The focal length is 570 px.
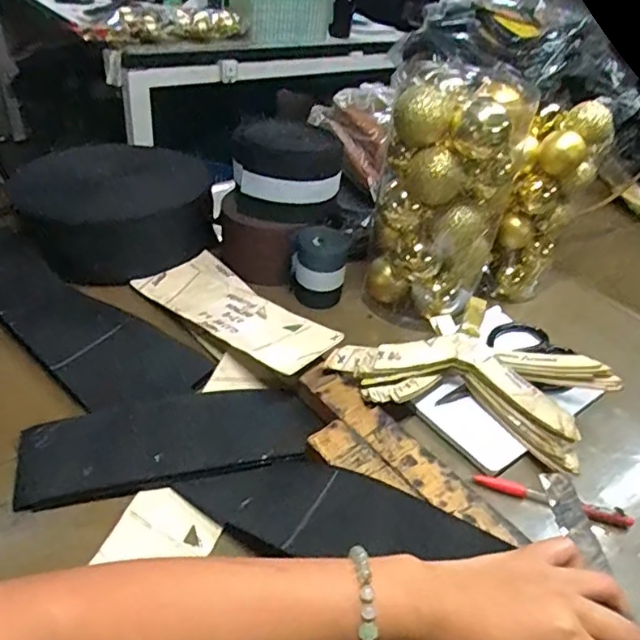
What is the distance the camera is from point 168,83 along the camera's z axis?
144.2 centimetres

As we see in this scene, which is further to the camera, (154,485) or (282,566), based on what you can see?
(154,485)

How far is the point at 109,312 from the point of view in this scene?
1.991 feet

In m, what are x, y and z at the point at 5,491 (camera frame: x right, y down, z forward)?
(-0.246, 0.134, 0.443)

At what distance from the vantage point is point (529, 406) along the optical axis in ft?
1.737

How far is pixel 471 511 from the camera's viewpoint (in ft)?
1.388

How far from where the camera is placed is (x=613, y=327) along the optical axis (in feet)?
2.376

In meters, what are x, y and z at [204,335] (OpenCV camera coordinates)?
(-0.122, 0.017, 0.599)

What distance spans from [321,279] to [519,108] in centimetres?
27.3

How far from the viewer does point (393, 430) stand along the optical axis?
47.7 cm

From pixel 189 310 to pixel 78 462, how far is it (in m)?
0.209

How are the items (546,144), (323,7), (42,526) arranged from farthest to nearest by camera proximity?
(323,7) → (546,144) → (42,526)

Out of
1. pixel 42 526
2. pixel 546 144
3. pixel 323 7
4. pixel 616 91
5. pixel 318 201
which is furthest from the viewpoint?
pixel 323 7

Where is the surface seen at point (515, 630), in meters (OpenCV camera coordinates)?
(0.107, 0.170, 0.310)

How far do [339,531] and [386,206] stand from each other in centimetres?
34.7

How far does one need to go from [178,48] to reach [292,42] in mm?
370

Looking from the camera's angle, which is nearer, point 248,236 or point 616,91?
point 248,236

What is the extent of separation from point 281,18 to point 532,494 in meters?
1.440

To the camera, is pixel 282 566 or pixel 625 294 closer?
pixel 282 566

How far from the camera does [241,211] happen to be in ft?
2.232

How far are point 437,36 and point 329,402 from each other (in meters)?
0.679

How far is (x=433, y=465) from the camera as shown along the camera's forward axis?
452mm

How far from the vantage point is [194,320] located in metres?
0.606
